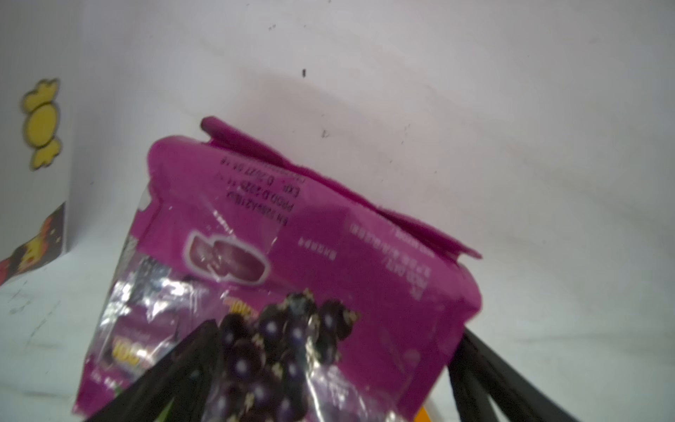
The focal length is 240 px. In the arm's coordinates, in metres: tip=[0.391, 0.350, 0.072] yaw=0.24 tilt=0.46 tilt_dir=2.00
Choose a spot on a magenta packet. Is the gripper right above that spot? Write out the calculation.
Magenta packet: pixel (188, 277)
Where the gripper would land: (334, 282)
Error right in the picture ≈ -0.053 m
Error up in the picture ≈ 0.021 m
Picture right, in the arm's axes = (cos(yaw), sin(yaw)) = (cos(0.24), sin(0.24)) = (0.971, 0.238)
Picture up, in the arm's axes = (-sin(yaw), cos(yaw)) = (-0.238, 0.971)
Move = error right × picture right + error up × picture up = -0.053 × (0.971, 0.238) + 0.021 × (-0.238, 0.971) = (-0.056, 0.008) m
Goal = tip + move = (0.391, 0.350) + (-0.056, 0.008) = (0.335, 0.358) m
Distance to move = √((-0.056)² + 0.008²) = 0.057 m
Lined up (within 0.02 m)? 0.057 ≥ 0.02, so no
